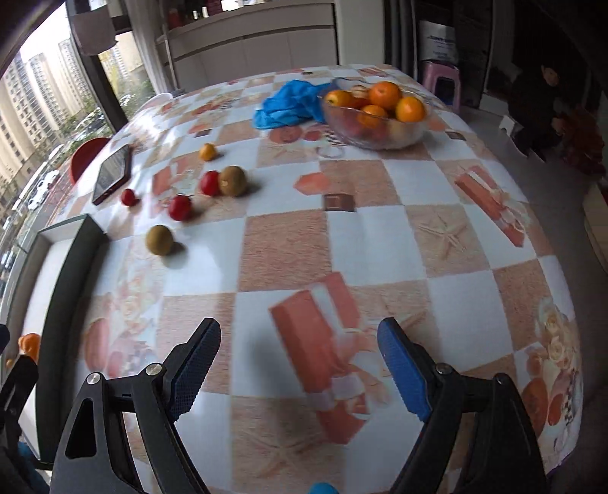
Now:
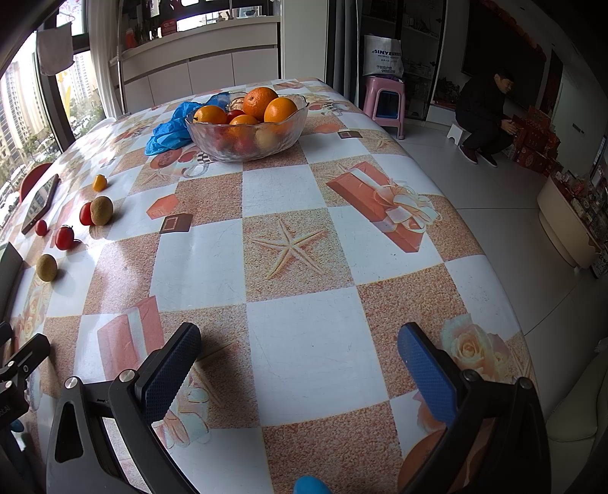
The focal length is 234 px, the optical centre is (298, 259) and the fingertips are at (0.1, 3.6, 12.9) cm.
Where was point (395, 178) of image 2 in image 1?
[499, 183]
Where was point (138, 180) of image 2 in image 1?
[262, 153]
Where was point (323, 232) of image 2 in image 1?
[464, 225]
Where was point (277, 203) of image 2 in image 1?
[425, 195]
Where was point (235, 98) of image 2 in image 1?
[354, 85]
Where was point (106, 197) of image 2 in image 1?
[238, 167]
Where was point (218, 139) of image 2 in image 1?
[357, 125]
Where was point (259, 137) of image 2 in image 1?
[393, 130]
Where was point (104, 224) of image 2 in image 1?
[237, 195]
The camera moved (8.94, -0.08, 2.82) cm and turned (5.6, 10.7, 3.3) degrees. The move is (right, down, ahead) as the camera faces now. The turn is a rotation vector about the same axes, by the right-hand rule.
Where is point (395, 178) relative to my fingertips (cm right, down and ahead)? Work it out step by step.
Same point in image 1: (499, 183)
Lens distortion: too large to triangulate
Depth by eye: about 18.9 cm
Right of the camera: about 8.7 cm
Down from the camera: about -7.4 cm
Offset = (right, down, depth) - fingertips = (8.7, -7.4, 18.9) - (0.1, 3.6, 12.9) = (8.6, -11.0, 6.0) cm
Between the fingers? no
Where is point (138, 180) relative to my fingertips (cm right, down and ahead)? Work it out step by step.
Same point in image 1: (262, 153)
Lens distortion: too large to triangulate
Depth by eye: about 20.6 cm
Right of the camera: about -18.0 cm
Down from the camera: about -8.9 cm
Offset = (right, down, depth) - fingertips = (-18.0, -8.9, 20.6) - (0.1, 3.6, 12.9) = (-18.1, -12.5, 7.7) cm
Between the fingers? no
